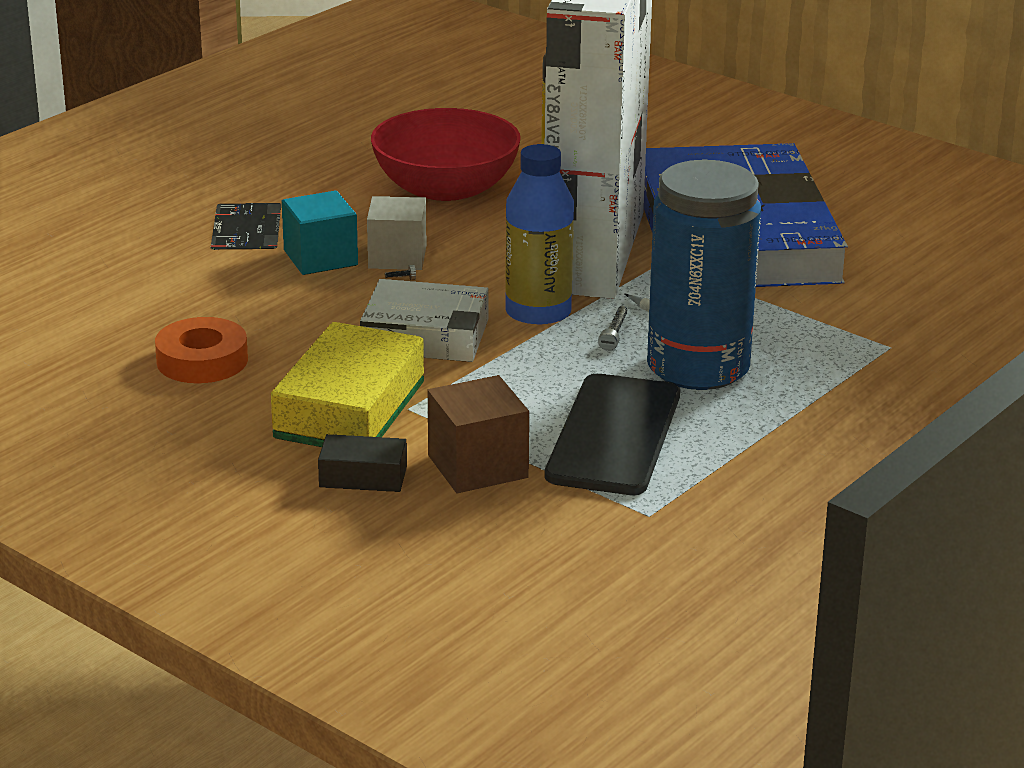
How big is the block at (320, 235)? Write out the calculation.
True size ≈ 6.3 cm
Edge pixels: (314, 194), (326, 270)
Size in pixels = √((326 − 314)² + (270 − 194)²) = 77 px
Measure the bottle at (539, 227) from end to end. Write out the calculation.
True size ≈ 13.8 cm
Edge pixels: (538, 323), (540, 144)
Size in pixels = √((540 − 538)² + (323 − 144)²) = 179 px
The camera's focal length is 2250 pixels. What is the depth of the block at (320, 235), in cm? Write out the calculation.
Depth = focal length × true size / size in pixels = 2250 × 6.3 / 77 = 184.1 cm
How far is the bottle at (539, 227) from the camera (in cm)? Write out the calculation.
Depth = focal length × true size / size in pixels = 2250 × 13.8 / 179 = 173.5 cm
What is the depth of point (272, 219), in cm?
187.1
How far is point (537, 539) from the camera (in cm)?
146.1
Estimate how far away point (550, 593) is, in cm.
140.8
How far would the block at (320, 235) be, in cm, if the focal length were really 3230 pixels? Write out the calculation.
Depth = focal length × true size / size in pixels = 3230 × 6.3 / 77 = 264.3 cm
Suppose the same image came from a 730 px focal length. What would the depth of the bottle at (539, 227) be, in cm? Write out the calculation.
Depth = focal length × true size / size in pixels = 730 × 13.8 / 179 = 56.3 cm
